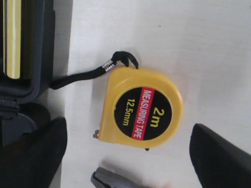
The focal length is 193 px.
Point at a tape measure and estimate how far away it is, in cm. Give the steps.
Location: (142, 108)
Edge pixels: (105, 99), (181, 119)
Span in pixels = √((181 − 105)² + (119 − 99)²) = 79 px
Physical span ≈ 5.5 cm
Distance = focal length × physical span / span in pixels = 193 × 5.5 / 79 = 13.4 cm
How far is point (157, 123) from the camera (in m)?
0.14
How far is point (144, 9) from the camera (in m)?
0.14
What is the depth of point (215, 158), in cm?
9.2
